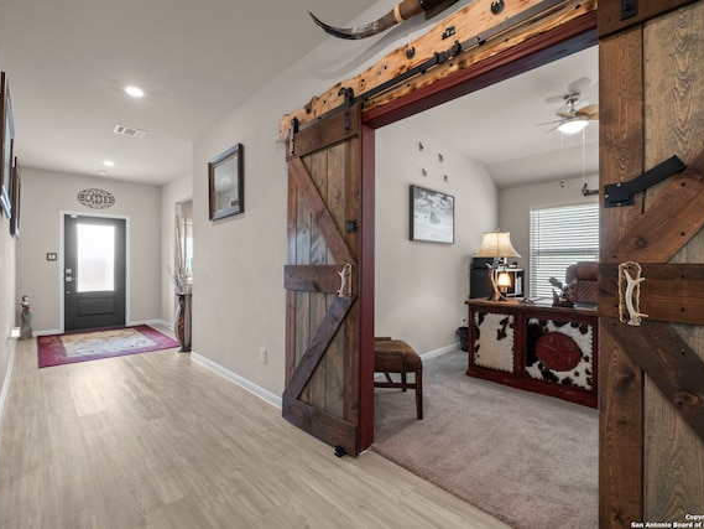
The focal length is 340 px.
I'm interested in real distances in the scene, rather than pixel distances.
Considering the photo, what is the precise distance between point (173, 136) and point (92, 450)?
350 cm

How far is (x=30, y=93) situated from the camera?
10.1ft

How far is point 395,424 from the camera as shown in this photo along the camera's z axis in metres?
2.50

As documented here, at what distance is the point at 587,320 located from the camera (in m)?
2.83

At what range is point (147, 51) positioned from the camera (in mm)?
2499

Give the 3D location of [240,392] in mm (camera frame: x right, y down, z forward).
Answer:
(-1032, 1177, 3119)

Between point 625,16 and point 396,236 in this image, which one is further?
point 396,236

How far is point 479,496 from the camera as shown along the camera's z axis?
172 centimetres

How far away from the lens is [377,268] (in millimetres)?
3573

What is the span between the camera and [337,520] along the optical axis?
1545 millimetres

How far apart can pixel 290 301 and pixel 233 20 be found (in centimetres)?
195

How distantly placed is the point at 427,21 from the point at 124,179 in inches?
251

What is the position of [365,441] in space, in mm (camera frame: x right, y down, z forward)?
(81, 1098, 2121)

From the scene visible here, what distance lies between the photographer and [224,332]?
3558 millimetres

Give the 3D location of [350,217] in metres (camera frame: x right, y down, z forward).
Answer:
(-0.01, -0.29, 2.12)

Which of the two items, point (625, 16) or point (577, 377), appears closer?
point (625, 16)

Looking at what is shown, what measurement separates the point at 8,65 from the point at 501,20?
3.60 meters

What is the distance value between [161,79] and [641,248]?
11.4 feet

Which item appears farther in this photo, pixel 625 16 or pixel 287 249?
pixel 287 249

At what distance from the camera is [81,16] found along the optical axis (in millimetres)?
2131

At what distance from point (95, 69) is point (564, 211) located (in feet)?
19.3

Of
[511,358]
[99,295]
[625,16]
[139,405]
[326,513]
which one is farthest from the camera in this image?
[99,295]

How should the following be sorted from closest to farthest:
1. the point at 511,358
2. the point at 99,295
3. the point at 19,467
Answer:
the point at 19,467 → the point at 511,358 → the point at 99,295
